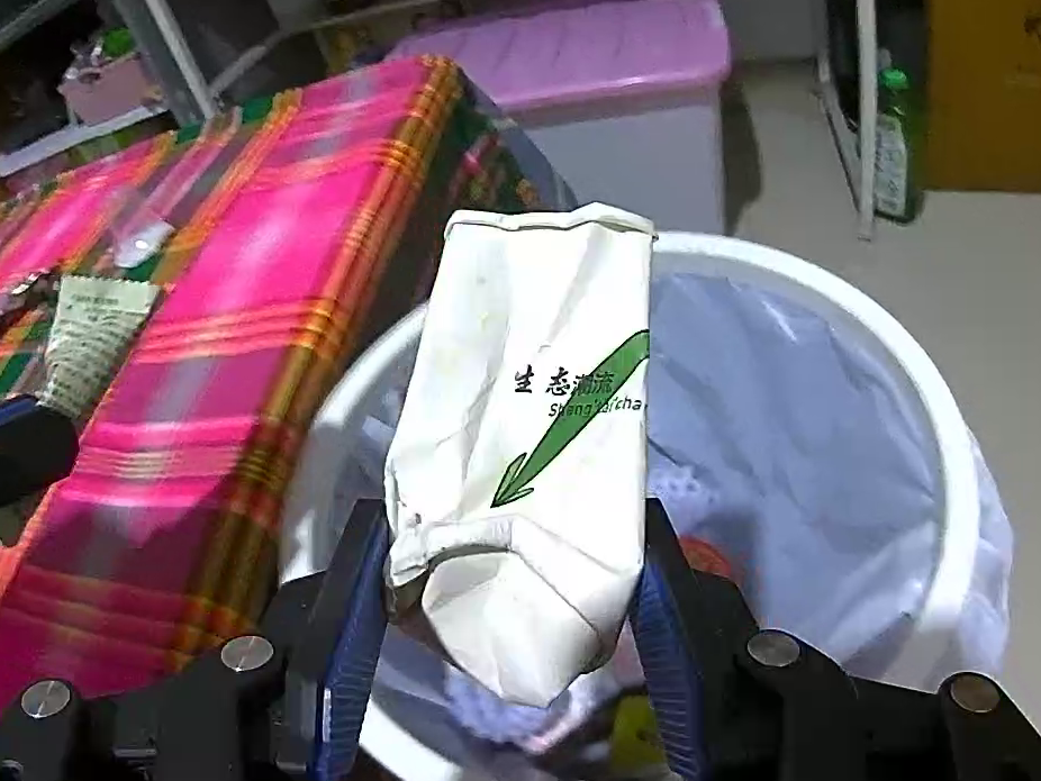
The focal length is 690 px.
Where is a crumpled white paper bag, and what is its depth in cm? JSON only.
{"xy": [535, 426], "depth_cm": 11.8}
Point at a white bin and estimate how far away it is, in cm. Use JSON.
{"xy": [951, 426], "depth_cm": 19.6}
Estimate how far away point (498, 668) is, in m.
0.100
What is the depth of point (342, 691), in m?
0.077
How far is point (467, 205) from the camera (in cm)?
45.5
